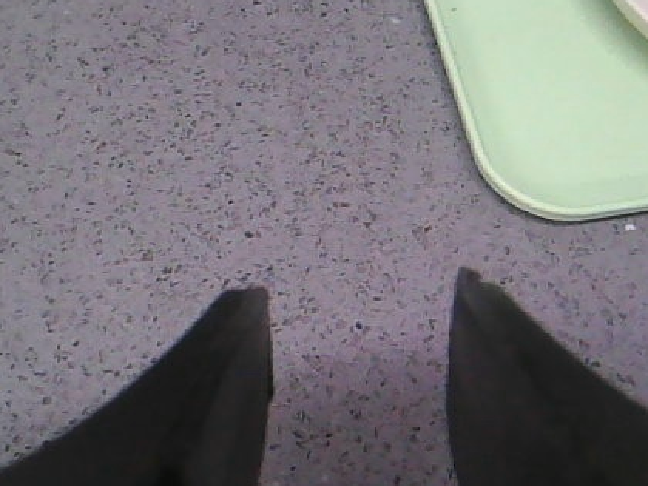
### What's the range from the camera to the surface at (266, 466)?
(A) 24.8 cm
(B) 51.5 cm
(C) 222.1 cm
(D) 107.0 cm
A

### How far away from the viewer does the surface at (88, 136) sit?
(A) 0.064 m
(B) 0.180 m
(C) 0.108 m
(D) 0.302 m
D

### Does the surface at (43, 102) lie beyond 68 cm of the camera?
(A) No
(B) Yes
A

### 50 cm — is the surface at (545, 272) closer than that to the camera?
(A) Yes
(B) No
A

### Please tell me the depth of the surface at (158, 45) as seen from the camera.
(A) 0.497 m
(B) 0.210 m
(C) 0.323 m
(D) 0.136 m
C

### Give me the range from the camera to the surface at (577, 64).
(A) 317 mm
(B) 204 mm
A

